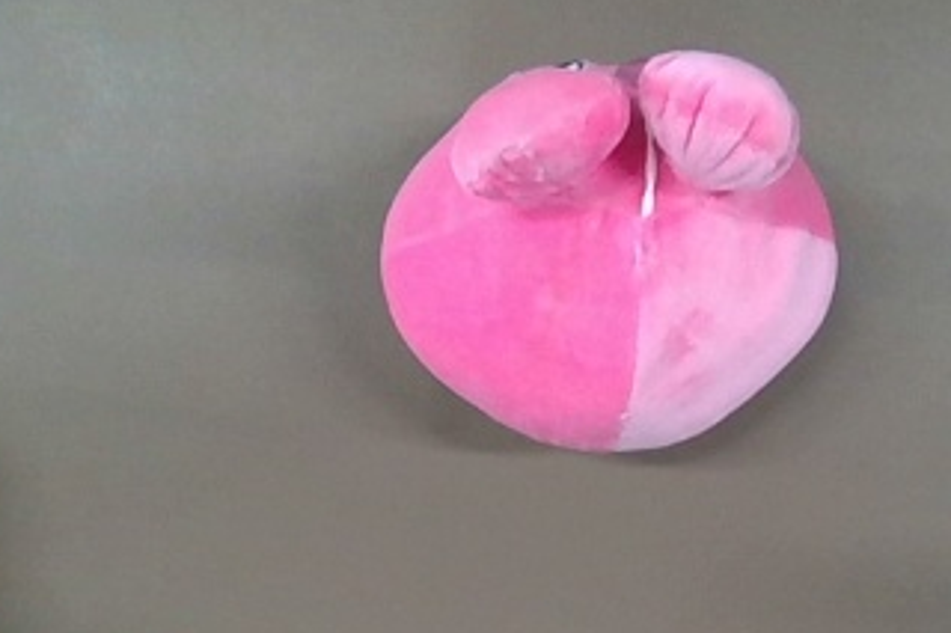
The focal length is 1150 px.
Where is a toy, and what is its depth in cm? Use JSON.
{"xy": [607, 251], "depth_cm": 40.0}
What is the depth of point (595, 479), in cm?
56.2
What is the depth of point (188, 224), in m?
0.546
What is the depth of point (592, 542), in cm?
56.7
